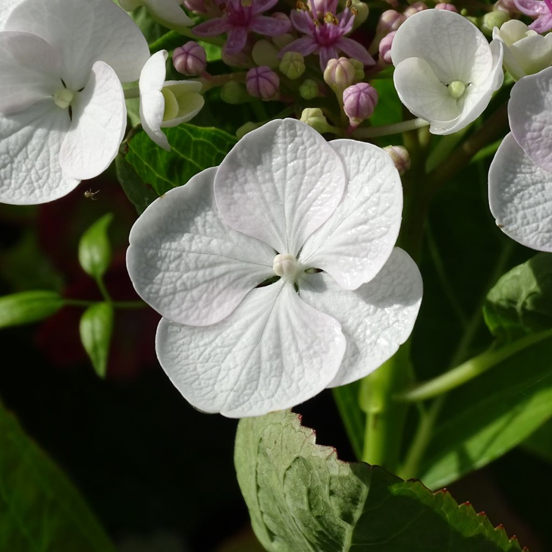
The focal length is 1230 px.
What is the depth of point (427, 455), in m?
0.23
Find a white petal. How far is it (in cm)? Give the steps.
Location: (253, 354)
Endpoints: (165, 370), (344, 338)
Size in pixels = √((344 - 165)² + (370 - 338)²) = 182 px
Physical size ≈ 2.4 cm
Depth = focal length · physical size / size in pixels = 1230 · 2.4 / 182 = 16.2 cm
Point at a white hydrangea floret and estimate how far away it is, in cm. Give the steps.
Location: (277, 271)
Endpoints: (173, 381), (385, 154)
Size in pixels = √((385 - 173)² + (381 - 154)²) = 311 px
Physical size ≈ 4.2 cm
Depth = focal length · physical size / size in pixels = 1230 · 4.2 / 311 = 16.6 cm
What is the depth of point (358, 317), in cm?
16.3
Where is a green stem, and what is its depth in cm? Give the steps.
Location: (385, 410)
Endpoints: (378, 464), (402, 345)
Size in pixels = √((402 - 378)² + (464 - 345)²) = 121 px
Physical size ≈ 2.1 cm
Depth = focal length · physical size / size in pixels = 1230 · 2.1 / 121 = 21.3 cm
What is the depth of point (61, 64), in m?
0.17
